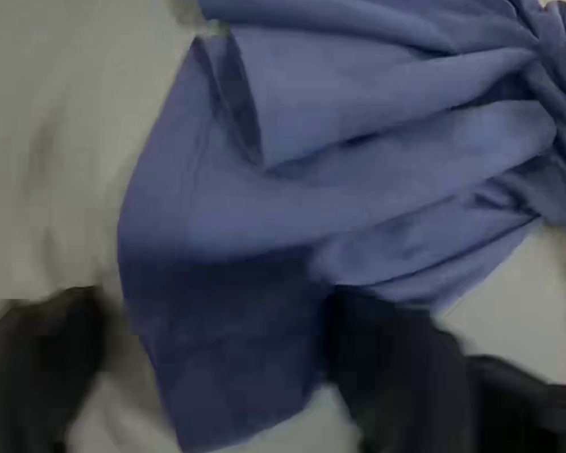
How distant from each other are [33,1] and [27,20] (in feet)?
0.047

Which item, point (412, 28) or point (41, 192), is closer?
point (41, 192)

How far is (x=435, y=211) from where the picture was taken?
0.136 metres

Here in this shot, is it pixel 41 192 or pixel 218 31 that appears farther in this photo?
pixel 218 31

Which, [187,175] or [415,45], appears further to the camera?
[415,45]

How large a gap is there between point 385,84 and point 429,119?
0.086 feet

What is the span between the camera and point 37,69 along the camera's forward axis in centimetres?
10.1

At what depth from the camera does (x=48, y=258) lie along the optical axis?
0.314ft

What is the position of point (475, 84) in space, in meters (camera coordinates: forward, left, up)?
(0.130, -0.096, 0.060)

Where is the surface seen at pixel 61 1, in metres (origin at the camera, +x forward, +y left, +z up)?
(0.107, 0.109, 0.111)

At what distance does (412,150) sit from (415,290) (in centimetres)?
5.9

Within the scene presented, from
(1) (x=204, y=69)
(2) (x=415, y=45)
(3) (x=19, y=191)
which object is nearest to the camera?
(3) (x=19, y=191)

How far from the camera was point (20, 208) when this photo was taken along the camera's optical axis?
0.309ft

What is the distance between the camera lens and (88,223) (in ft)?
0.338

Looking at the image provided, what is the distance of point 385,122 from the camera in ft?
0.379

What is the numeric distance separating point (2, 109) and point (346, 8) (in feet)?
0.537

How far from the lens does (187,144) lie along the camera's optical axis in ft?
0.376

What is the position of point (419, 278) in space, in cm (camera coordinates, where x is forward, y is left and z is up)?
(13.7, -6.0, -2.4)

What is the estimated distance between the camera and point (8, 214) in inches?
3.64

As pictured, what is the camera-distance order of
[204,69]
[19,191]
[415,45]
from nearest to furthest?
[19,191], [204,69], [415,45]

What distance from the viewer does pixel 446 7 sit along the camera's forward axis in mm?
151

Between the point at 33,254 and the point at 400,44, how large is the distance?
187 mm

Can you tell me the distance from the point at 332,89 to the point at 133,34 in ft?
0.302
